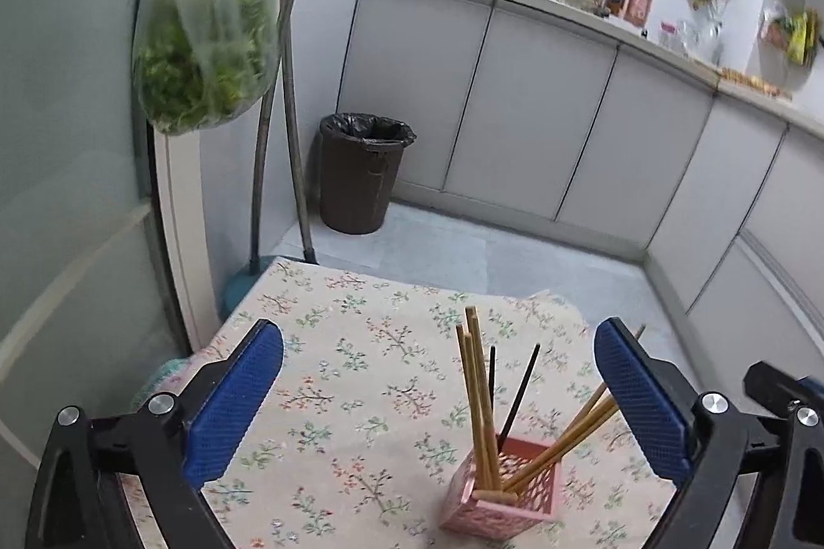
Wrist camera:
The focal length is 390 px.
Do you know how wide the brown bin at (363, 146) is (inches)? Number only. 8.7
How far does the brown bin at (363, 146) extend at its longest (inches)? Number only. 14.4
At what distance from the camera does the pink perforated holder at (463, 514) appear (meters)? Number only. 0.249
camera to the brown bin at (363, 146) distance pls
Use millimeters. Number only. 967
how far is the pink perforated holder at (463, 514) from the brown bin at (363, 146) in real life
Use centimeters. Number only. 86.5
